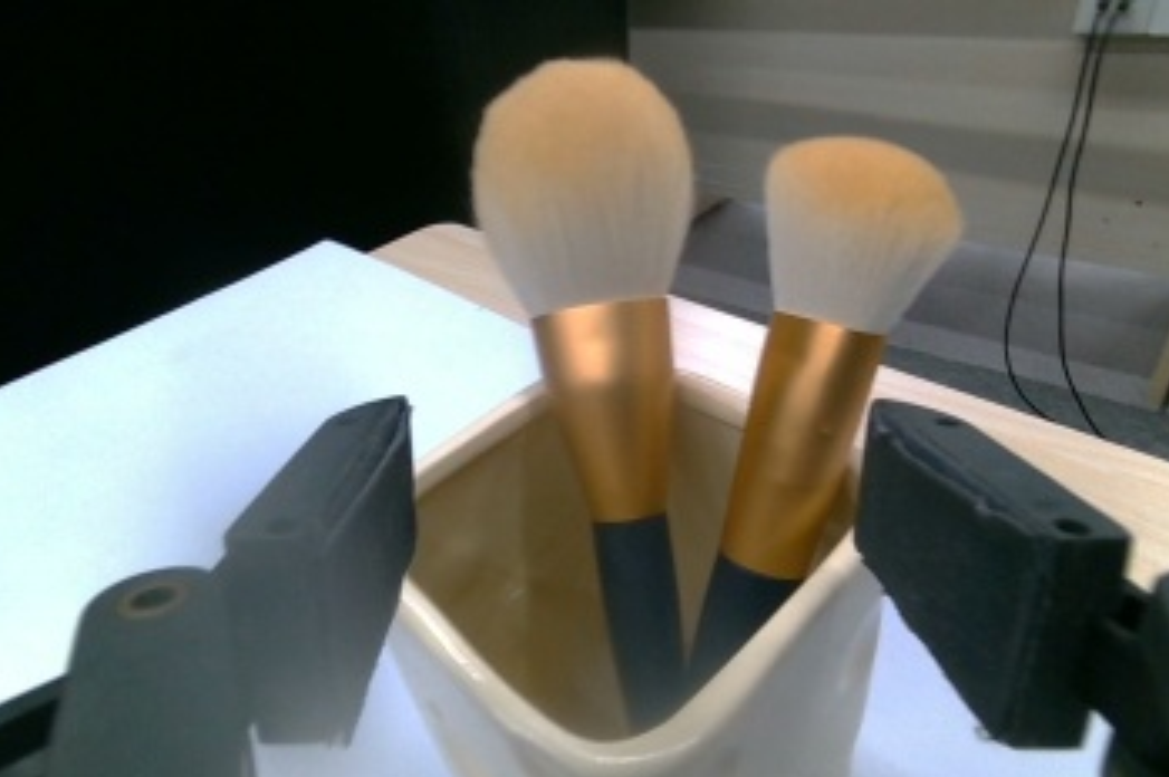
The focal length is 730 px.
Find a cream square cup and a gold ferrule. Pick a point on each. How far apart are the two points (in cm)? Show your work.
Cream square cup: at (497, 631), depth ~ 18.3 cm
Gold ferrule: at (604, 343), depth ~ 14.6 cm
Difference in the image plane ~ 7.4 cm
Depth difference = 18.3 - 14.6 = 3.7 cm
Straight-line distance = sqrt(difference in the image plane**2 + depth difference**2) = sqrt(7.4**2 + 3.7**2) = 8.3 cm
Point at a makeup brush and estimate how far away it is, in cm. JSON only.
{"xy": [862, 205], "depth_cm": 11.4}
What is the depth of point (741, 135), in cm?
145.3
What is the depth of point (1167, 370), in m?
1.173
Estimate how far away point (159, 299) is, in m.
0.771
